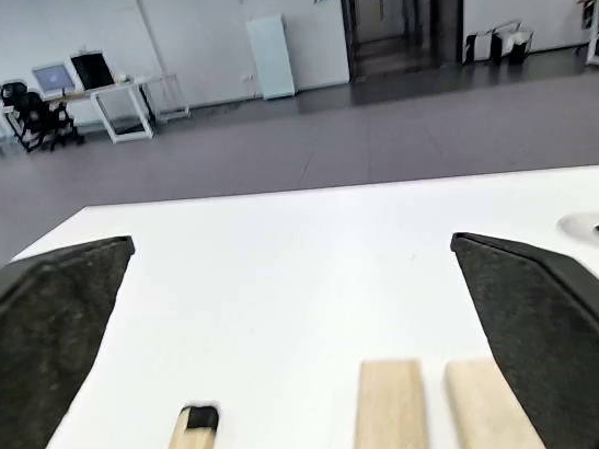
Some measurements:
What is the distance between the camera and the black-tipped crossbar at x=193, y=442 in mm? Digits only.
215
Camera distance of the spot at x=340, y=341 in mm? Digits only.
270
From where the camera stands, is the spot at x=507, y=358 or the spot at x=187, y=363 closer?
spot at x=507, y=358
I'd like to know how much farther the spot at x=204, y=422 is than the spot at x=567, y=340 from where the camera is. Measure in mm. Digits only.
171
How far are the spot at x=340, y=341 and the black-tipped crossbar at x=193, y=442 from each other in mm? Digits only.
125
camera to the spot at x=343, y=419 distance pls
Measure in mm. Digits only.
208
